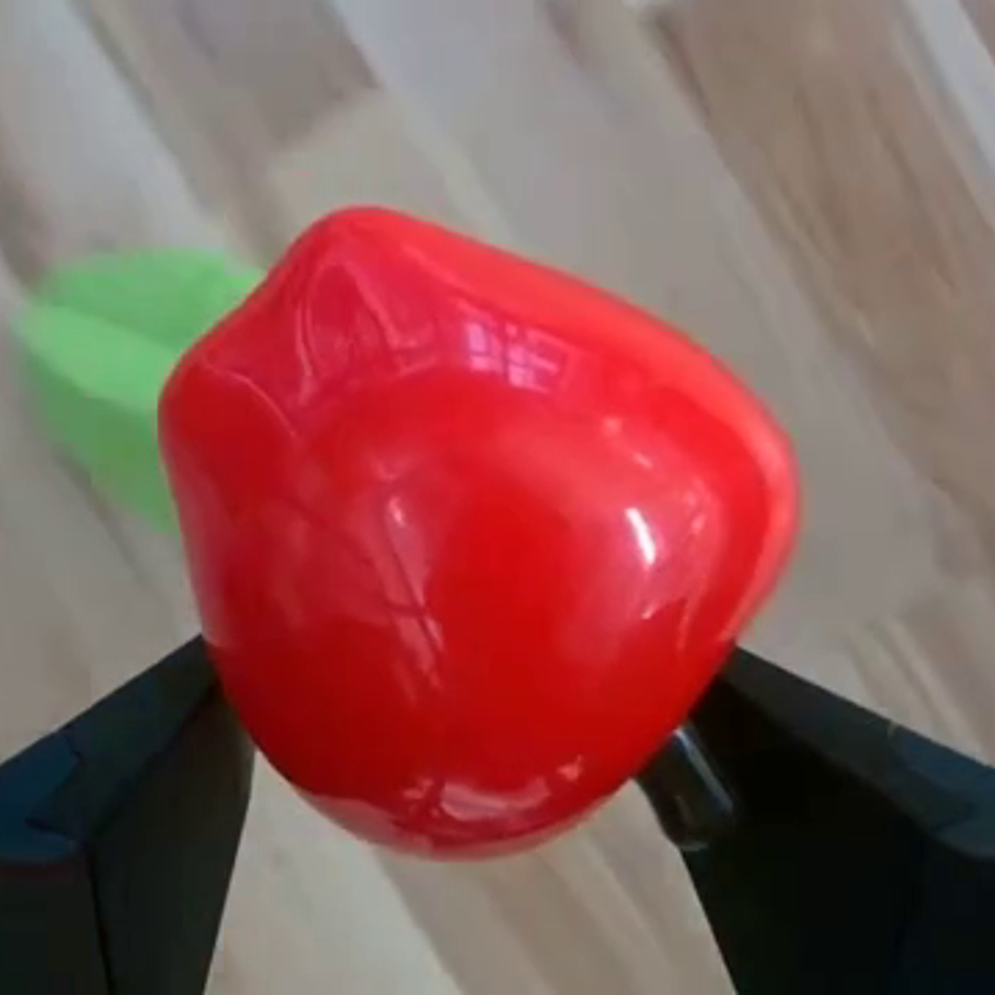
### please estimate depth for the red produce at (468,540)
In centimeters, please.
The depth is 7.1 cm.

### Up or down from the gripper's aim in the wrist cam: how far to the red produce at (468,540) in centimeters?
Moving 2.8 cm up aligns it.

